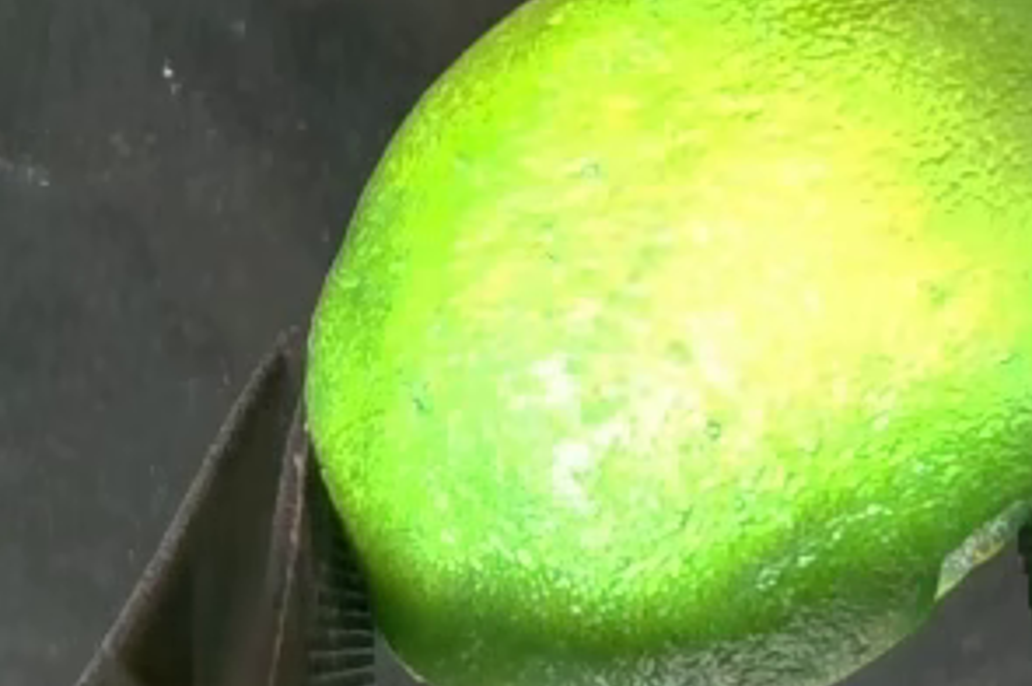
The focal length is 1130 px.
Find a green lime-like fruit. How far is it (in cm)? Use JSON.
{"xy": [743, 316], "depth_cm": 6.6}
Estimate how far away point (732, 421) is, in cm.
6.6
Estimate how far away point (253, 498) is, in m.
0.083
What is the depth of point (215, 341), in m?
0.135
